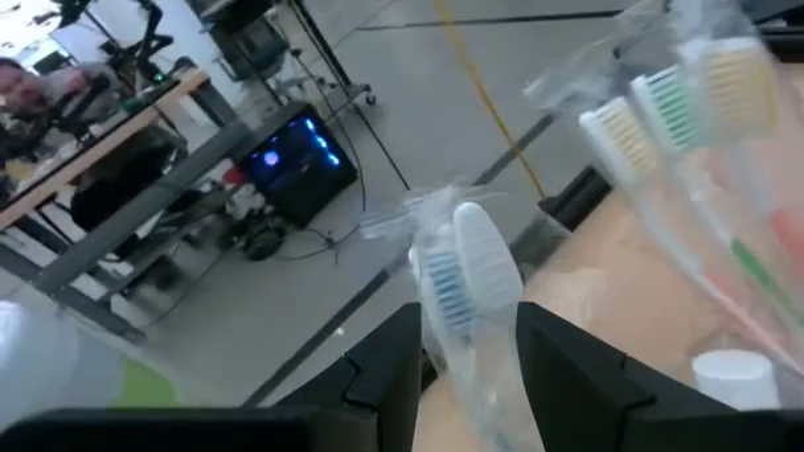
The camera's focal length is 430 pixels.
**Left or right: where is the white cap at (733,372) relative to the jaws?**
Should be right.

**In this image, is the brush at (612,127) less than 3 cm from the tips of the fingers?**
No

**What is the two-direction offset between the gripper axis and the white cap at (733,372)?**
You'd move 8.9 cm to the right and 3.1 cm down.

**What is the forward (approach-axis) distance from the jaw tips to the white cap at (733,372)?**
1.8 cm along the approach axis.

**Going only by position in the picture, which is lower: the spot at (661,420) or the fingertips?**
The spot at (661,420) is lower in the picture.

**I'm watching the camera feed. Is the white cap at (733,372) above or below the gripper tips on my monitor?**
In the image, the white cap at (733,372) is below the gripper tips.

